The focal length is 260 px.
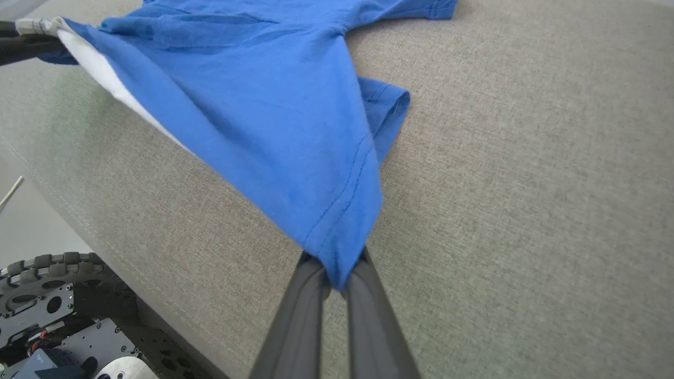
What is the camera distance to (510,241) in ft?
0.482

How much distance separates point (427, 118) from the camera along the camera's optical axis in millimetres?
181

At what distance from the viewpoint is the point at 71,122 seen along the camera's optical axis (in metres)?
0.241

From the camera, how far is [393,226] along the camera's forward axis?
15.9cm

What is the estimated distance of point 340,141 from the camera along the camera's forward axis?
15.3 cm

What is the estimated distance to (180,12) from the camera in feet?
0.754

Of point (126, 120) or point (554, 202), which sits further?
point (126, 120)

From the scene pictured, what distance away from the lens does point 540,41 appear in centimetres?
20.7

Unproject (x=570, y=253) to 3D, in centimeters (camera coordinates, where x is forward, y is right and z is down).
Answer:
(14.0, 12.7, 3.5)

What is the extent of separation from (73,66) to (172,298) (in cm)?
27.9

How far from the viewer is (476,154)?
167 mm

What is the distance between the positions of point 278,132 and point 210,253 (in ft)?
0.309

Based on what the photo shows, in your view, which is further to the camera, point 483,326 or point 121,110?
point 121,110

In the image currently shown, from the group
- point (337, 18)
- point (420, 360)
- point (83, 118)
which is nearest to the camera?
point (420, 360)

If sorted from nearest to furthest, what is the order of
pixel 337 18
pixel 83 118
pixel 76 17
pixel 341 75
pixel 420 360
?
1. pixel 420 360
2. pixel 341 75
3. pixel 337 18
4. pixel 83 118
5. pixel 76 17

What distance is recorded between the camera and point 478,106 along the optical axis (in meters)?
0.181

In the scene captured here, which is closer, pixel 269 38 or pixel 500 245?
pixel 500 245

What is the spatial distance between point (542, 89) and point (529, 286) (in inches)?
5.45

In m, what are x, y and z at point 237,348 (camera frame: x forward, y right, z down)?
(0.162, -0.062, 0.098)

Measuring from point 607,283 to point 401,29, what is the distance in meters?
0.226

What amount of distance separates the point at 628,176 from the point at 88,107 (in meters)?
0.429

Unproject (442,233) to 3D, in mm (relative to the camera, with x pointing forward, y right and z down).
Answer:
(153, 62, 26)

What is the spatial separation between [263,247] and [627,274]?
206 millimetres
